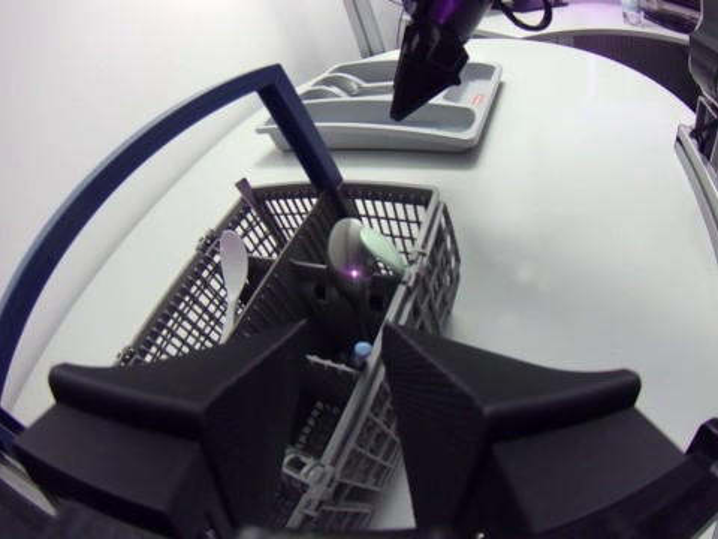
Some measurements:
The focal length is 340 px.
How far off is point (127, 285) from whoever took this picture? (Unit: millimetres) No need to be exact.
Answer: 436
Estimate how far point (530, 171) lies from point (127, 243) in the physical scene. (Unit: millimetres) No need to be exact.
Answer: 656
How far off is point (111, 313) from whoever took this picture? (Unit: millimetres) No need to be exact.
Answer: 405
Has point (127, 243) got more than 1000 millimetres of space between it and the camera? Answer yes or no.
Answer: No.
What's the camera's distance to point (530, 171)? (Unit: millimetres) No need to be exact.
Answer: 338
Give me the depth of point (587, 169). (Unit: millimetres) No need to be exact.
Answer: 312
Judge whether point (376, 240) lies more than 90 millimetres away from the camera. Answer yes or no.
Answer: Yes.
